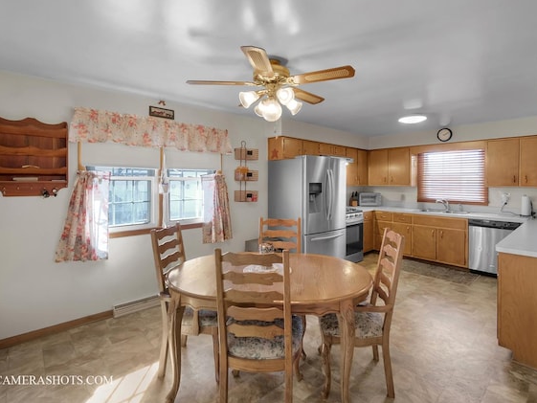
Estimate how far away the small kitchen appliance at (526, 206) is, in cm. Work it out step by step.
Edges: (526, 194), (526, 216)
Real size ≈ 31.4 cm
Size in pixels = 216 - 194 = 22 px
Focal length ≈ 280 px
Distance = focal length × real size / size in pixels = 280 × 31.4 / 22 = 399.6 cm
